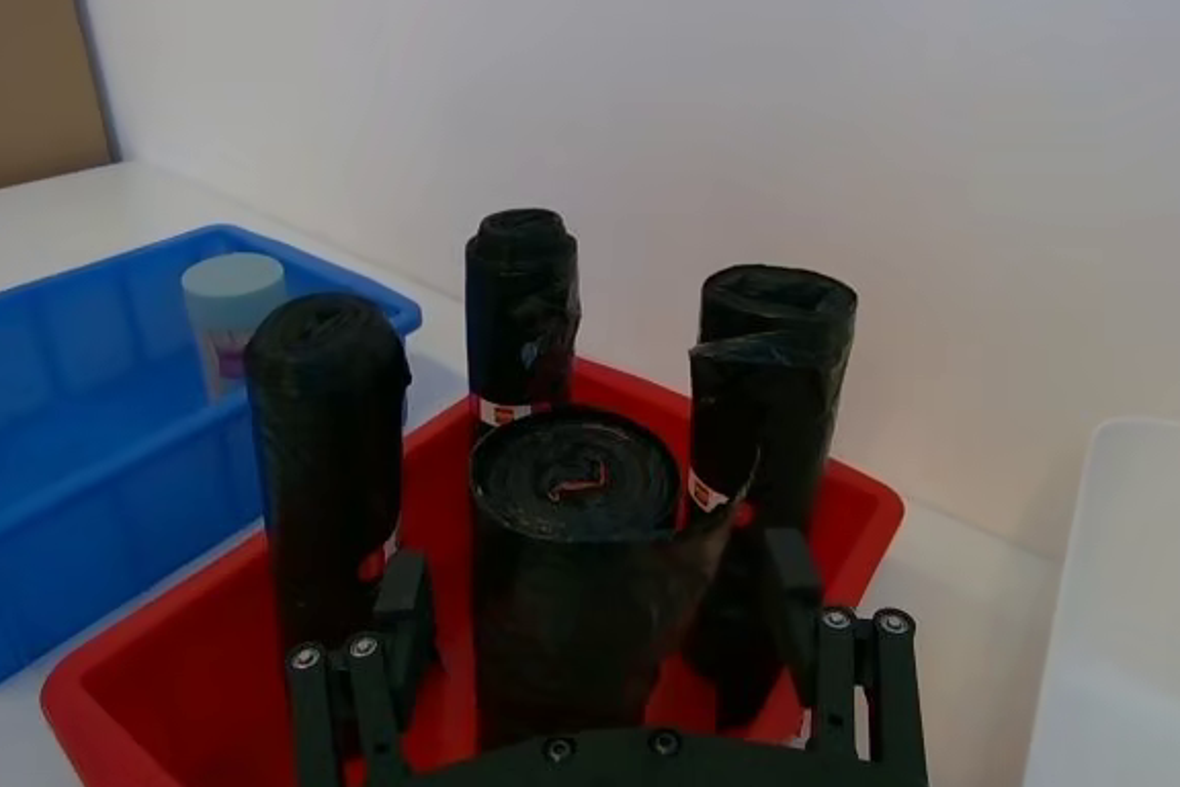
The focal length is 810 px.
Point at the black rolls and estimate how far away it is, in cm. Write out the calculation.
Location: (523, 314)
Edge pixels: (466, 308), (580, 308)
Apparent size = 580 - 466 = 114 px
True size ≈ 4.1 cm
Distance = focal length × true size / apparent size = 810 × 4.1 / 114 = 29.1 cm
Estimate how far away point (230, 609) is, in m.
0.261
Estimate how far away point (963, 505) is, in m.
0.398
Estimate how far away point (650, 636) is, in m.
0.165
